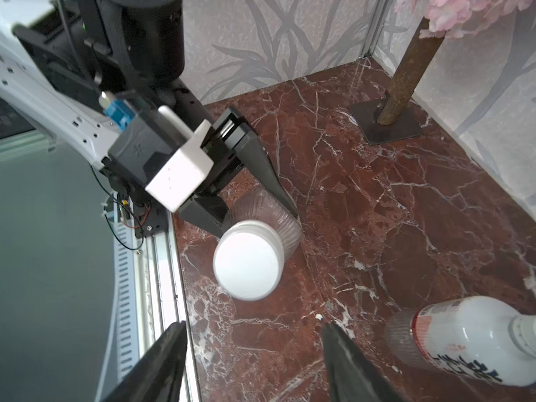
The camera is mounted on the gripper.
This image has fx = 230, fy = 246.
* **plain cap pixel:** x=246, y=264
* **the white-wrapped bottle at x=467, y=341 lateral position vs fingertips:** right by 8 inches
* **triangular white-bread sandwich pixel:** no triangular white-bread sandwich in this image
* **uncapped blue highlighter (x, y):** uncapped blue highlighter not found
